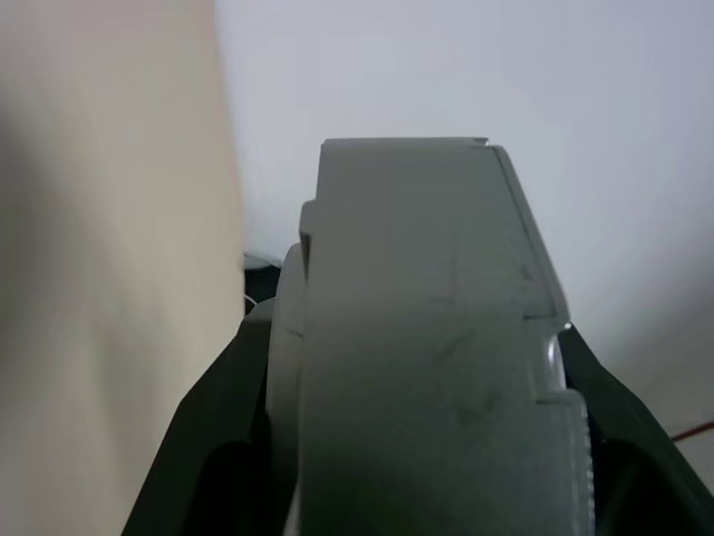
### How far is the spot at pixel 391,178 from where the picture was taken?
roughly 76 mm

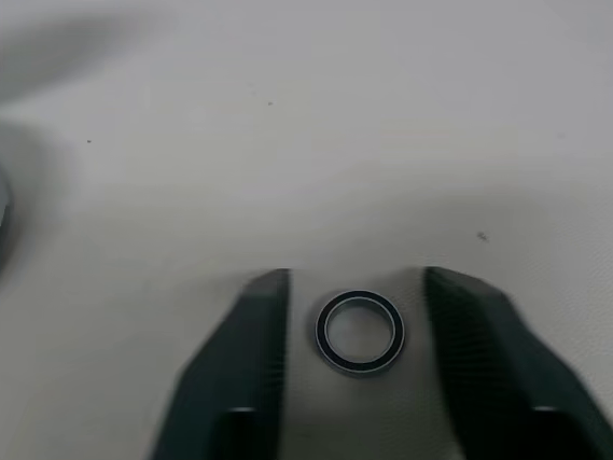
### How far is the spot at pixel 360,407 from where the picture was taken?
roughly 88 mm

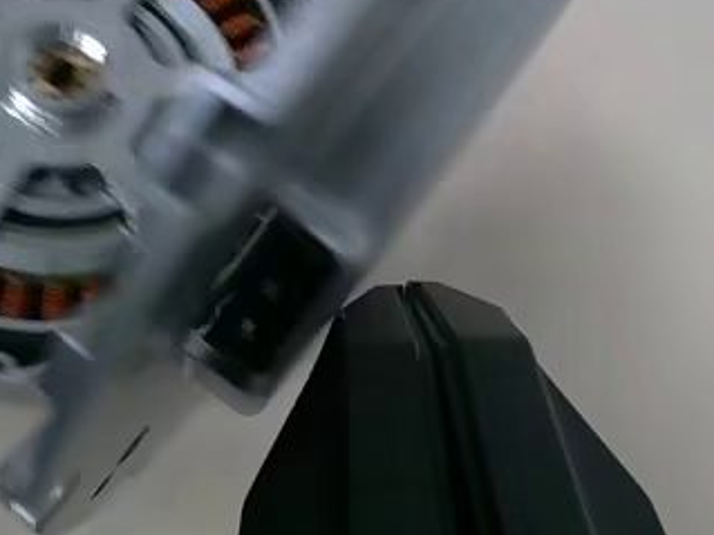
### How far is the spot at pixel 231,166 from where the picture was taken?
roughly 79 mm

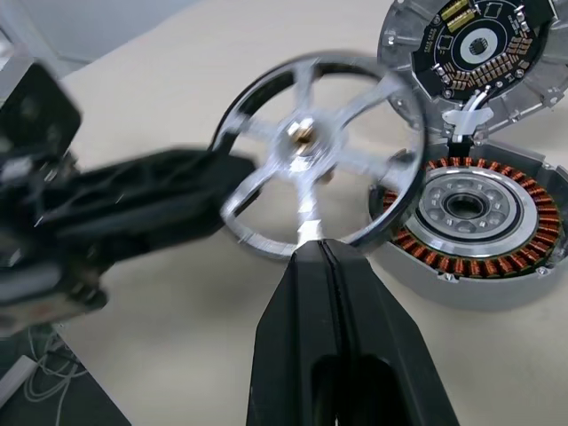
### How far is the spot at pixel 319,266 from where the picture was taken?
roughly 75 mm

